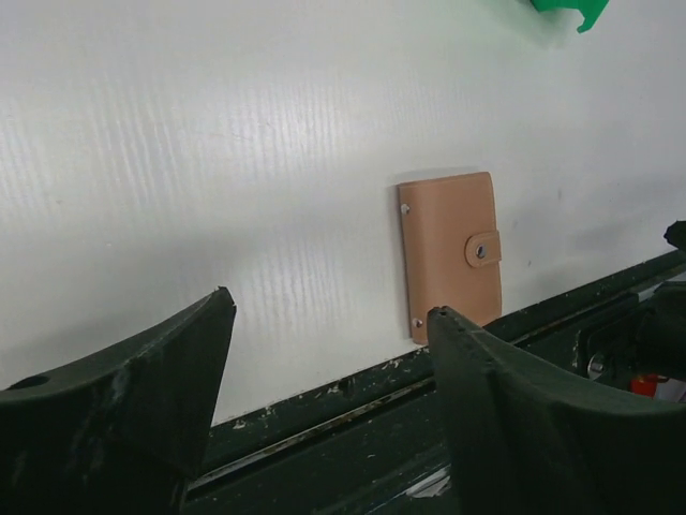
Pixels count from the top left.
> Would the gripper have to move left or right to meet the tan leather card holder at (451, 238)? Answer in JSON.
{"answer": "right"}
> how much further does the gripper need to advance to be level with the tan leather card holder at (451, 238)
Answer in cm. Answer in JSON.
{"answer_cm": 10.4}
